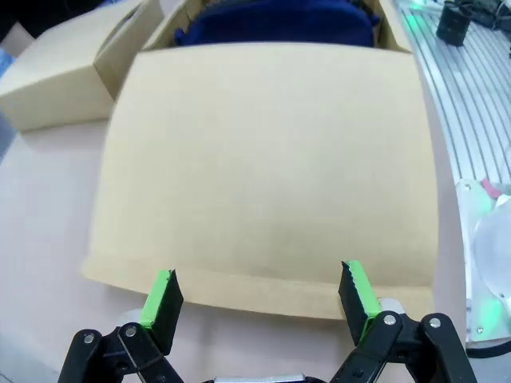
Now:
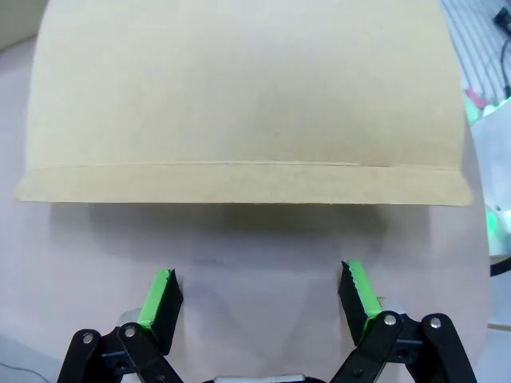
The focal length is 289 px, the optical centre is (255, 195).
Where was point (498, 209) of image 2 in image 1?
[502, 296]
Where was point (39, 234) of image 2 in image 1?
[98, 298]
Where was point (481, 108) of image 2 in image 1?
[494, 199]
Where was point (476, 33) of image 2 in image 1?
[497, 117]
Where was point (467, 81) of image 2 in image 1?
[484, 171]
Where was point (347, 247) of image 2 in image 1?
[339, 339]
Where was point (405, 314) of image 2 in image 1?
on the gripper
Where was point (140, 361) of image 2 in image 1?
on the gripper
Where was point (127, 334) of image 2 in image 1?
on the gripper
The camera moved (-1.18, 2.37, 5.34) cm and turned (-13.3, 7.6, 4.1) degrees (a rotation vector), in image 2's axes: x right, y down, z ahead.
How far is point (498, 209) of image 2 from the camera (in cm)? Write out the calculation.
Match in image 1: (502, 296)
Lens distortion: too large to triangulate
Estimated depth ≈ 26.6 cm
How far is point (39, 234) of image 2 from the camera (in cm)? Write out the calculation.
Match in image 1: (98, 298)
Lens distortion: too large to triangulate
Estimated depth ≈ 15.9 cm
